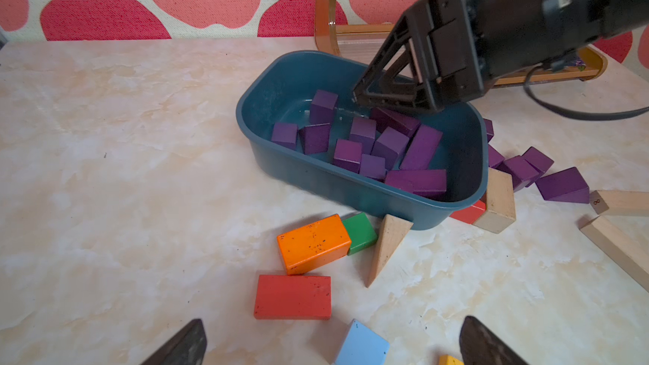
**Question:** In the wrist cam, what up/down offset separates the end effector's pointing axis from the light-blue block @ <362, 355>? Reply in plain English.
**Answer:** Approximately 0.085 m down.

**Question:** What's the camera's distance to the storage bin @ <363, 196>? Reply in plain English.
**Answer:** Roughly 0.234 m.

**Question:** Give the along-axis distance from the fingertip plane to the light-blue block @ <362, 355>. Reply in plain English.
**Answer:** The light-blue block @ <362, 355> is 0.041 m ahead.

**Question:** Tell me the sideways offset of the light-blue block @ <362, 355> relative to the end effector. Reply in plain English.
**Answer:** Just about 0.022 m right.

**Question:** The storage bin @ <363, 196>, relative to the gripper: left side or right side? Reply in plain English.
**Answer:** Easy: right.

